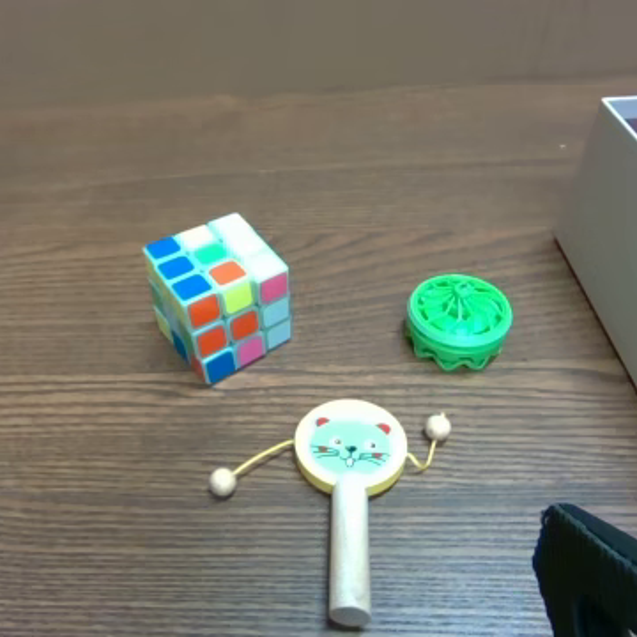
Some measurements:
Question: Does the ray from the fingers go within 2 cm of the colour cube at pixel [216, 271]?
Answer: No.

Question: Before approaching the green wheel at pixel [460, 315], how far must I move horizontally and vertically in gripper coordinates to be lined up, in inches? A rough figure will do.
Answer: In gripper coordinates, pointing the fingers straight at the green wheel at pixel [460, 315] calls for a shift of 4 in to the right and 2 in down.

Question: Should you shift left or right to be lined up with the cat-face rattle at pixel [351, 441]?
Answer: Right, no doubt.

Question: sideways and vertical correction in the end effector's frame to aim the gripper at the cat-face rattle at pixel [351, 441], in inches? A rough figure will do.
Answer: The gripper should go 2 in to the right and 4 in down.

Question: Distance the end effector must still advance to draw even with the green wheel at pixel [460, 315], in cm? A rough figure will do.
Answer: Still 19 cm.

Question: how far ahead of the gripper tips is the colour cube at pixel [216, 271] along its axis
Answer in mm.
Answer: Close to 189 mm.

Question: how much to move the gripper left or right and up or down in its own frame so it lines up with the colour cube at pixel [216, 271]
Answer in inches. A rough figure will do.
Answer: The alignment correction needed for the colour cube at pixel [216, 271] in gripper coordinates is 1 in to the left and 1 in down.

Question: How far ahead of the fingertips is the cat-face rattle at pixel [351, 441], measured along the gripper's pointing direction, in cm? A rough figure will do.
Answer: 14 cm more.

